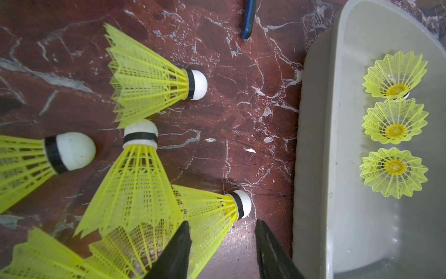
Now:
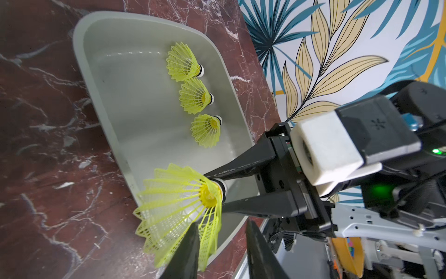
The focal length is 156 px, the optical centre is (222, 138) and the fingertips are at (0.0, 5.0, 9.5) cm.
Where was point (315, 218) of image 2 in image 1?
out of view
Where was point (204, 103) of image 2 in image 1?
[394, 136]
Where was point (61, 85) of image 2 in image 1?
[281, 60]
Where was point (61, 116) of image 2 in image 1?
[271, 87]
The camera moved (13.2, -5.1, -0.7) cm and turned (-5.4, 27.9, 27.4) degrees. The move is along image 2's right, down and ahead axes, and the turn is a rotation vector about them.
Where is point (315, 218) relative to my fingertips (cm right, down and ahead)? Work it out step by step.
Match in image 1: out of view, so can't triangulate
Depth ~ 14.1 cm
Right of the camera ~ 8.4 cm
Down from the camera ~ 6.7 cm
Offset = (right, down, depth) - fingertips = (8.4, 6.7, 14.1) - (0.0, 5.0, 9.5) = (8.4, 1.7, 4.6) cm
Between the fingers? no
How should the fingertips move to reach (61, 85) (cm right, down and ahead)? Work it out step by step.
Match in image 1: (281, 60)
Lens distortion: small
With the camera's turn undone = (281, 60) rotated by (5.4, -27.9, -27.4) degrees = (158, 40)
Disparity in x = 158 - 61 = 97 px
Pixels from centre = 158 - 222 = -64 px
Depth = (focal length * move right - pixels from centre * move ahead) / disparity = (156 * 13.2 - (-64) * (-0.7)) / 97 = (2059.2 - 44.8) / 97 = 2014.4 / 97 = 20.8 cm
Right of the camera ~ -21.4 cm
Down from the camera ~ -6.7 cm
Offset = (right, down, depth) - fingertips = (-21.4, -6.7, 20.8) - (0.0, 5.0, 9.5) = (-21.4, -11.7, 11.3) cm
Between the fingers? no
